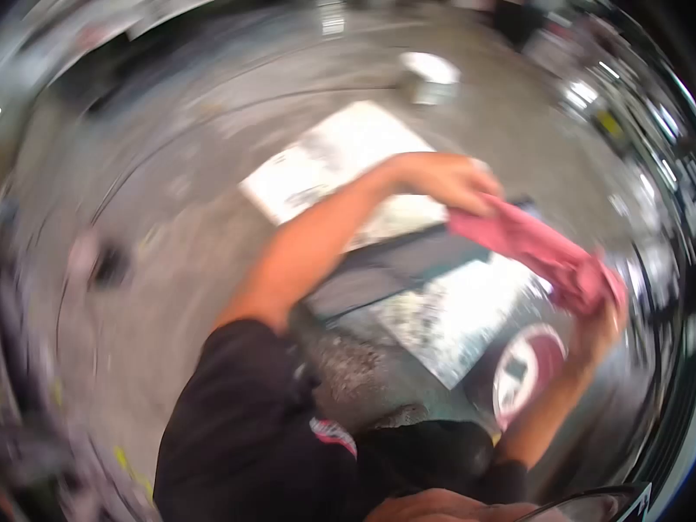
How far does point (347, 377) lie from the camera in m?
0.681

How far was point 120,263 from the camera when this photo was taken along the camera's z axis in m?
0.645

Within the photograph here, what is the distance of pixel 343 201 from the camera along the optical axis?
28.1 centimetres

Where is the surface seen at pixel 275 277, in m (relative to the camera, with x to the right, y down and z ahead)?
(-0.080, 0.018, 0.288)

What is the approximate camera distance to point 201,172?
2.671 ft

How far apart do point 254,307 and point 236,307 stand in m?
0.020

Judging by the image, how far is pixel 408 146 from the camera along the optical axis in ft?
1.827

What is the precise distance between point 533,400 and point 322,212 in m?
0.460

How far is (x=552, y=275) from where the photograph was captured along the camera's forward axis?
238 millimetres

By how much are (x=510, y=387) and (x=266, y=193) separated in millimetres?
819

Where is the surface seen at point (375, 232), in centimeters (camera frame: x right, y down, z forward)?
(5.9, -6.1, 56.5)

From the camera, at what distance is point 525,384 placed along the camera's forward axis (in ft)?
1.963

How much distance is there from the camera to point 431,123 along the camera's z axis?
2.994ft

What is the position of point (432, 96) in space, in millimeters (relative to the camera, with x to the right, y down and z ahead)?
(342, -645, 872)

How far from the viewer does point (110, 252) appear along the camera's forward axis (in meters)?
0.600
